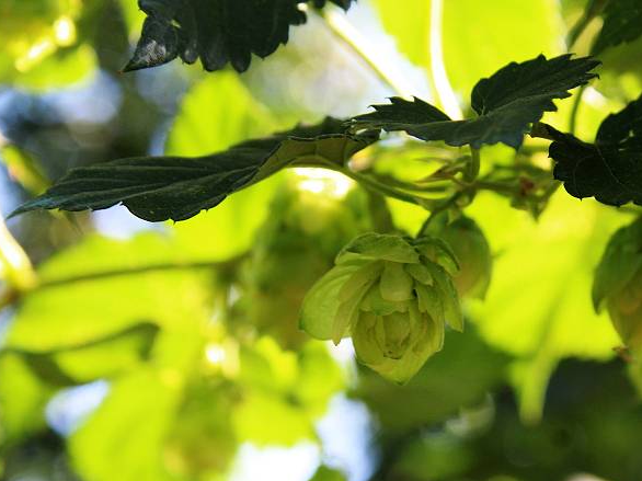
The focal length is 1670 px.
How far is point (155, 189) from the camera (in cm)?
29.4
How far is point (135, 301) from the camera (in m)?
0.50
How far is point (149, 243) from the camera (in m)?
0.50
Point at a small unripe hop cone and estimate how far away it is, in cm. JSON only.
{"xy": [387, 301], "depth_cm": 30.8}
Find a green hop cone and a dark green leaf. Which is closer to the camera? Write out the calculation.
Green hop cone: at (297, 255), depth ≈ 36.4 cm
Dark green leaf: at (196, 173), depth ≈ 29.9 cm
Depths: 29.9 < 36.4
Closer to the camera: dark green leaf
